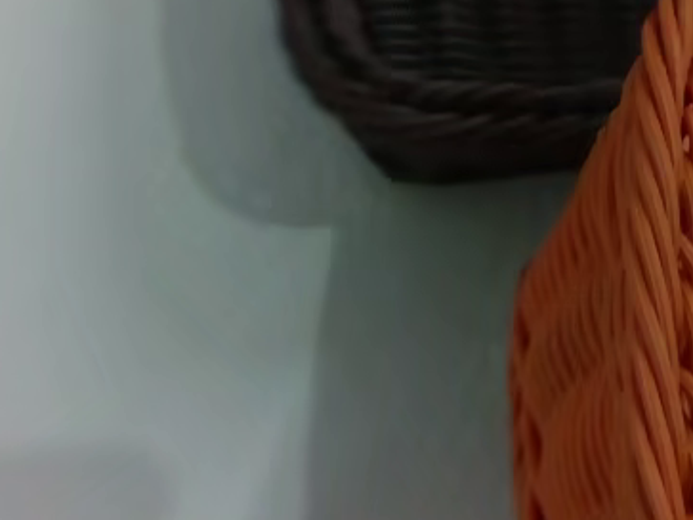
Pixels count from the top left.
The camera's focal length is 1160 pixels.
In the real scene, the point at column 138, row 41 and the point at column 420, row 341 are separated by 139 mm, point to point.
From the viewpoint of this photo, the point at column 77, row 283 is 354 mm away.
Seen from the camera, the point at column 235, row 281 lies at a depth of 359 mm.
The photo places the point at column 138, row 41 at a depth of 391 mm.
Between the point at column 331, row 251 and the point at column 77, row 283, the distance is 78 mm.
